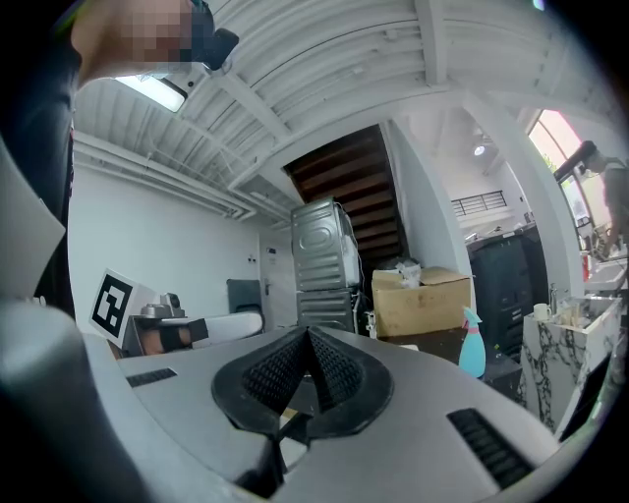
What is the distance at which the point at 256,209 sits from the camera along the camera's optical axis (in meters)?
1.967

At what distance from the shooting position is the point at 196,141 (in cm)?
103.3

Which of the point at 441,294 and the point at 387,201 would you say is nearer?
the point at 441,294

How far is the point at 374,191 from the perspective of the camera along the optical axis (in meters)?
1.897

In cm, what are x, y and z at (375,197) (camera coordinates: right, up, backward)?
(86.1, 73.0, -194.6)

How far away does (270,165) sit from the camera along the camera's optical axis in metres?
1.424

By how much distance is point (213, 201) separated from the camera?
1704mm

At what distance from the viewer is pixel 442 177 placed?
0.711 m

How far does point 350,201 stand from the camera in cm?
207.0

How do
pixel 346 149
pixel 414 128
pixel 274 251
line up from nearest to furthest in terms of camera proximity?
pixel 414 128, pixel 346 149, pixel 274 251

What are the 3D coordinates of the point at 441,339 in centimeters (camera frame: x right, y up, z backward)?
(49.9, -35.4, -42.3)

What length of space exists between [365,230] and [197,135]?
8.279ft

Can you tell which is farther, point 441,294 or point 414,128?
point 414,128

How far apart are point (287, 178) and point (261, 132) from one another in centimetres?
57.9

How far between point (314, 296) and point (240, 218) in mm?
1672

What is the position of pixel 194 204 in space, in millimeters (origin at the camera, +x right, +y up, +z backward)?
(-1574, 584, -1579)

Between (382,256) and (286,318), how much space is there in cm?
205.3

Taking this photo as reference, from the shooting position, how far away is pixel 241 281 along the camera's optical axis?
1881 mm

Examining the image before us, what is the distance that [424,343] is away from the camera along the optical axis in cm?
45.0

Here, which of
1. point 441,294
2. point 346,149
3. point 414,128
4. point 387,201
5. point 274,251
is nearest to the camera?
point 441,294

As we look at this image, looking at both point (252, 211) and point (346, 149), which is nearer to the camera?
point (346, 149)

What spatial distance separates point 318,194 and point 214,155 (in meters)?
1.373

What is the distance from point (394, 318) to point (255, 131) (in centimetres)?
182.5
